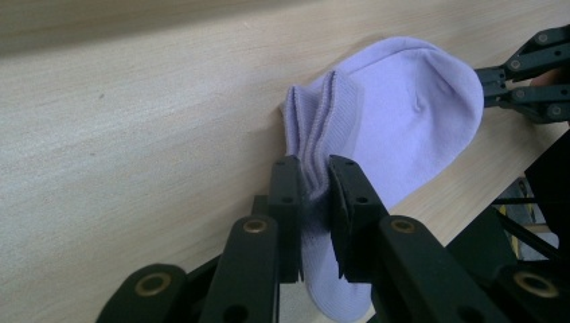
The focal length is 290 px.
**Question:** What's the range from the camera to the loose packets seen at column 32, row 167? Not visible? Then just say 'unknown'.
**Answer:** unknown

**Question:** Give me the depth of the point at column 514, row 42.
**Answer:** Around 11.4 inches

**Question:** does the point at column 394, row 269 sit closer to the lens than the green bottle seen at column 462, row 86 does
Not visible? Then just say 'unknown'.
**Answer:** unknown

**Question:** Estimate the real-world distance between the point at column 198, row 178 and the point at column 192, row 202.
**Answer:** Around 0.4 inches

